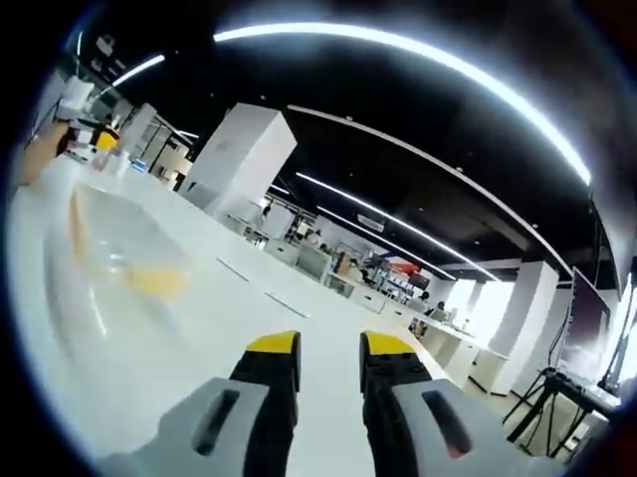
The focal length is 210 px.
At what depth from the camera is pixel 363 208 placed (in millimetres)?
4825

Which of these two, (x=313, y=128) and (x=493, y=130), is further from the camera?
(x=313, y=128)

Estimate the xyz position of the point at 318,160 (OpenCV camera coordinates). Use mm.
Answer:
(-264, -1755, 4259)

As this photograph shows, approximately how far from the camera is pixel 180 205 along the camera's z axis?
92.3 cm

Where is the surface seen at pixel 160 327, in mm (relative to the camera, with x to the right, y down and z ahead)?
(-182, 92, 156)

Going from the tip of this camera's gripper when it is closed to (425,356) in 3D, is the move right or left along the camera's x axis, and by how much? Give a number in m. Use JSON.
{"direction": "right", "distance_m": 0.322}

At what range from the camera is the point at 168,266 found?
0.292 meters

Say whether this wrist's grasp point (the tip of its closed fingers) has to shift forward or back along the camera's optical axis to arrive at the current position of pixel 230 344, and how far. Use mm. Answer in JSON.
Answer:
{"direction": "forward", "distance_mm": 90}

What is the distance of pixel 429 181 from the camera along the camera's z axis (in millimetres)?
3079

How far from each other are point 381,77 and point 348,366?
2.590m

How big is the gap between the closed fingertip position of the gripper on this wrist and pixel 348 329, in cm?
46.7

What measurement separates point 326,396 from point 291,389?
0.202 m

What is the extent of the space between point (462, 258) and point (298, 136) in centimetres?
481.7

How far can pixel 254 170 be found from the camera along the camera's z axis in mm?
3143

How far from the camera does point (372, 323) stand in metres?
0.774

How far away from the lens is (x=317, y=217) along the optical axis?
5067 mm

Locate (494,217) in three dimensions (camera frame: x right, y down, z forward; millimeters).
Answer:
(2809, -432, 2782)

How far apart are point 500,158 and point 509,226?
155.1cm

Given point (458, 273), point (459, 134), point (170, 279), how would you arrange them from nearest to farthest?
point (170, 279) < point (459, 134) < point (458, 273)

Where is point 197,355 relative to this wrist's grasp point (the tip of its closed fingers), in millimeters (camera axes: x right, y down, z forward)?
(-148, 61, 33)

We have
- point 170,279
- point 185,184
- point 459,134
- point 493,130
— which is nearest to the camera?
point 170,279

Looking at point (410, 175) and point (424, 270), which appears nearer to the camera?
point (410, 175)

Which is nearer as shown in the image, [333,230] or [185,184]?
[185,184]

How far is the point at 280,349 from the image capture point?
0.086 metres

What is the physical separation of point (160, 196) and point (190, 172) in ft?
9.197

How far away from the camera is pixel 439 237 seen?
15.033 feet

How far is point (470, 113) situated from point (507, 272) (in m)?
4.375
